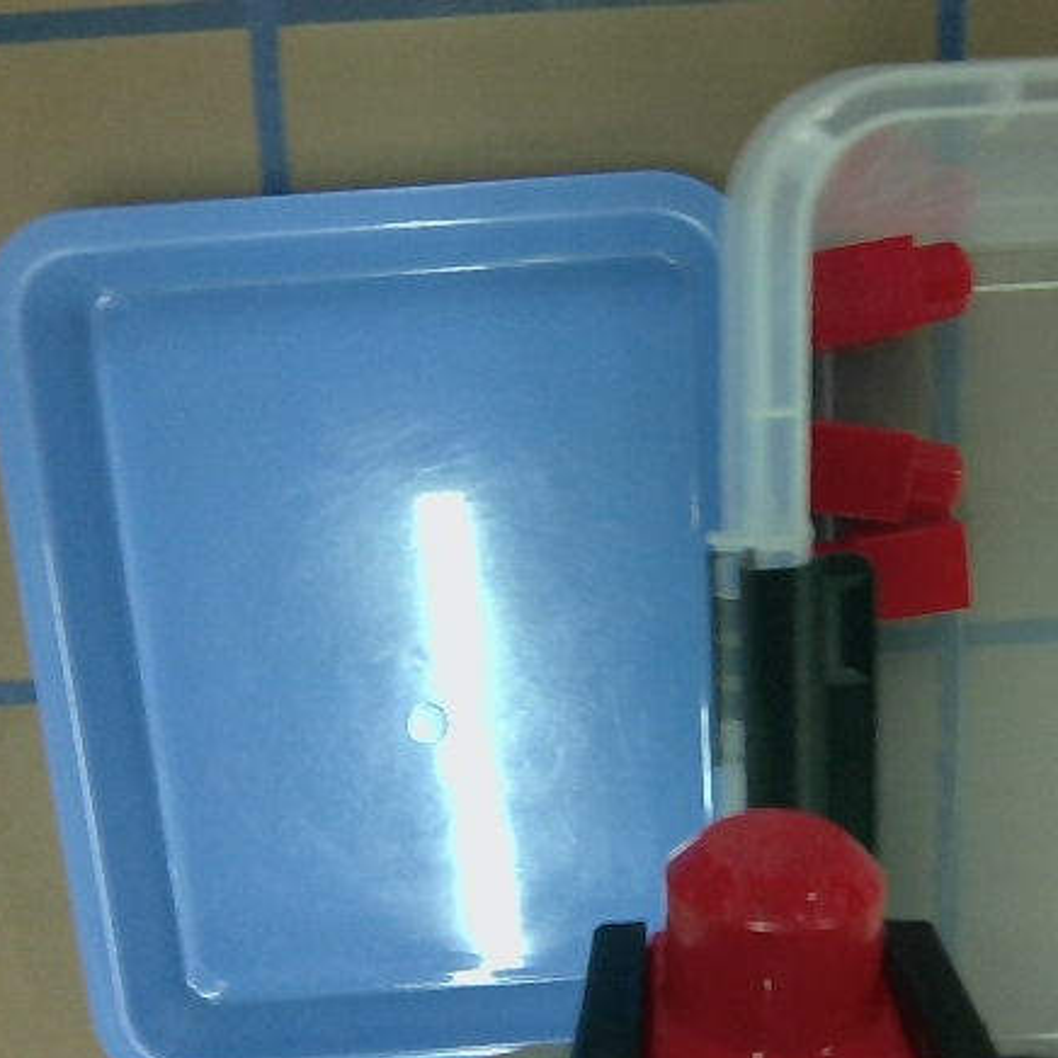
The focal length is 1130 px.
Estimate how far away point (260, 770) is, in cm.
43.6
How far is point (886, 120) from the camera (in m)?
0.244
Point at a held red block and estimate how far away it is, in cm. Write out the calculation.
Position in the image: (772, 959)
Edge pixels: (651, 986), (889, 986)
Size in the image = 889 - 651 = 238 px
True size ≈ 2.8 cm
Distance = focal length · true size / size in the image = 1130 · 2.8 / 238 = 13.3 cm
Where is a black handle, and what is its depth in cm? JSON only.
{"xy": [816, 704], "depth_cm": 25.7}
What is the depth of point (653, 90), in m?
0.394
